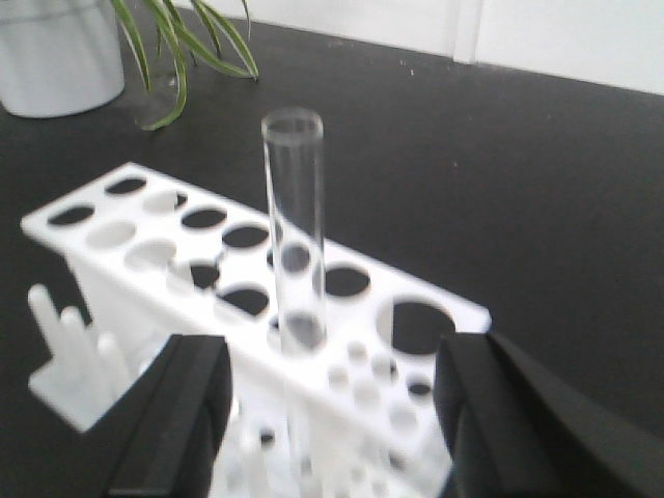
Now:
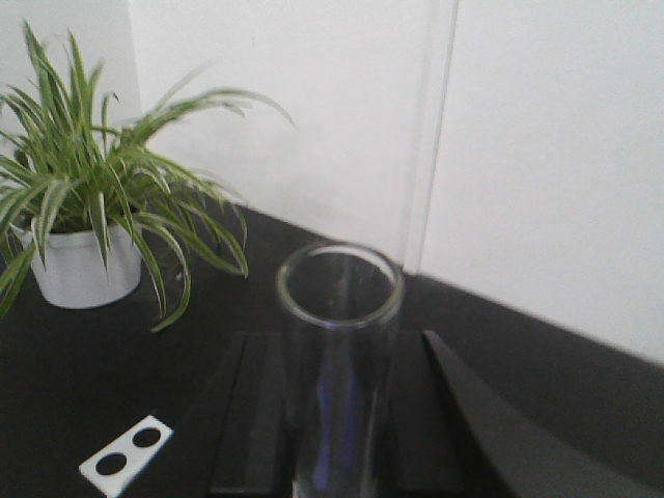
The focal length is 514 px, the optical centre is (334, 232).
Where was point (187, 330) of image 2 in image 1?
[187, 131]
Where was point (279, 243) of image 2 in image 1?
[293, 48]
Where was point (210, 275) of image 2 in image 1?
[210, 80]
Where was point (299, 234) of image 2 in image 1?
[316, 39]
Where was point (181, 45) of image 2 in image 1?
out of view
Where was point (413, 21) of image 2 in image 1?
out of view
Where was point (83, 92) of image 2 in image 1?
out of view
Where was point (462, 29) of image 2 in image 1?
out of view
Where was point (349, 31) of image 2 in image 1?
out of view
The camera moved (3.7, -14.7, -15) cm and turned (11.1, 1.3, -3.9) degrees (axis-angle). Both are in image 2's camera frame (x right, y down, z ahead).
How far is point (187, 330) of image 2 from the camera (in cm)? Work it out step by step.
Match in image 1: (187, 131)
Lens distortion: small
With the camera's turn undone = (187, 131) rotated by (-11.1, -1.3, 3.9) degrees = (181, 221)
Parallax in y = 221 - 330 = -109 px
Pixels from centre = 221 - 232 = -11 px
Depth = (focal length × move down - pixels from centre × move ahead) / parallax = (514 × (-14.7) - (-11) × (-15)) / (-109) = (-7555.8 - 165) / (-109) = -7720.8 / (-109) = 70.8 cm
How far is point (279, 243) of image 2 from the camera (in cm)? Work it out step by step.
Match in image 1: (293, 48)
Lens distortion: small
With the camera's turn undone = (293, 48) rotated by (-11.1, -1.3, 3.9) degrees = (292, 151)
Parallax in y = 151 - 243 = -92 px
Pixels from centre = 151 - 232 = -81 px
Depth = (focal length × move down - pixels from centre × move ahead) / parallax = (514 × (-14.7) - (-81) × (-15)) / (-92) = (-7555.8 - 1215) / (-92) = -8770.8 / (-92) = 95.3 cm
